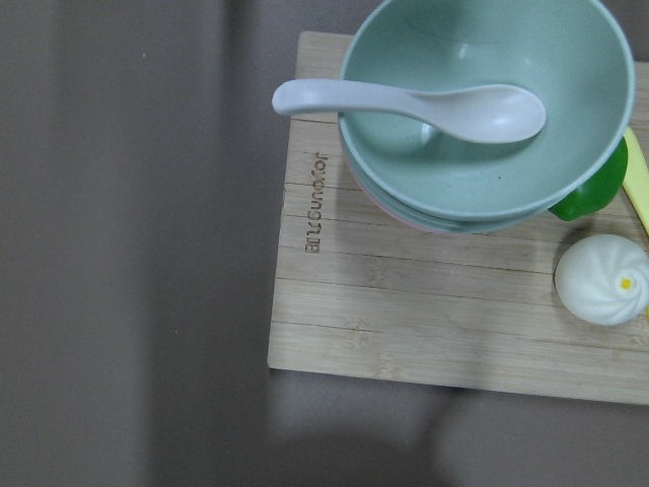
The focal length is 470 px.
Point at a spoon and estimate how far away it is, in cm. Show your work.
Location: (490, 114)
Edge pixels: (273, 106), (544, 115)
Size in pixels = √((544 − 273)² + (115 − 106)²) = 271 px
True size ≈ 14.9 cm
Depth = focal length × true size / size in pixels = 470 × 14.9 / 271 = 25.8 cm
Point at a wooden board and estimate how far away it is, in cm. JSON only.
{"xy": [381, 298], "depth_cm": 32.8}
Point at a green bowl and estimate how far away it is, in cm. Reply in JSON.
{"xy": [562, 50], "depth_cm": 24.7}
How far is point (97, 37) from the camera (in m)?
0.343
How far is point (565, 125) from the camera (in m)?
0.249
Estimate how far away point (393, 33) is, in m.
0.255
